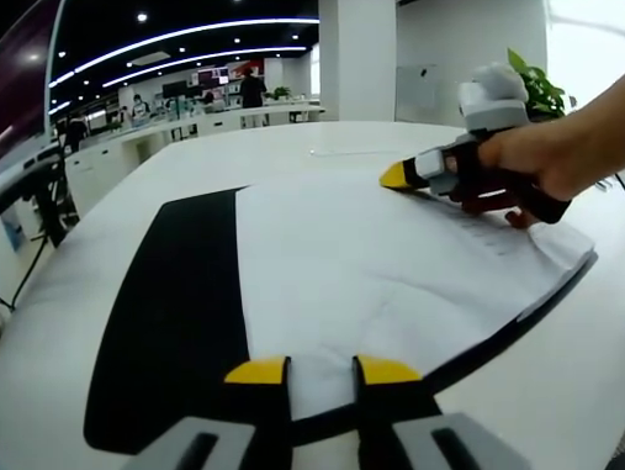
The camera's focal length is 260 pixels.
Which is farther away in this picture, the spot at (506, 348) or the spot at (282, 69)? spot at (282, 69)
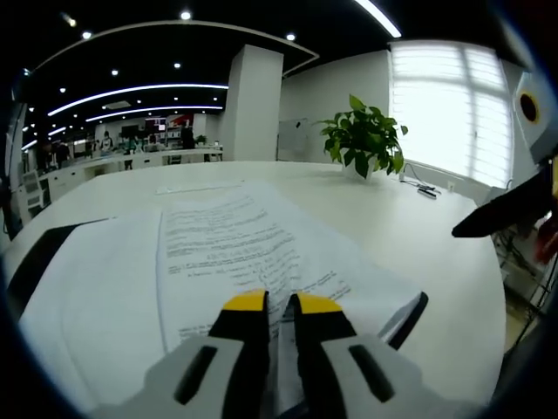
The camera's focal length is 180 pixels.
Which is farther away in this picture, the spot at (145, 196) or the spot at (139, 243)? spot at (145, 196)
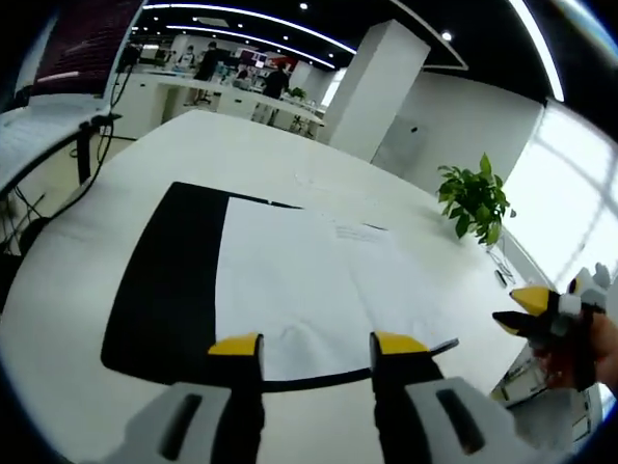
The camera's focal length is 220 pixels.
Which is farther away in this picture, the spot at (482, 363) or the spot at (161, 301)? spot at (482, 363)
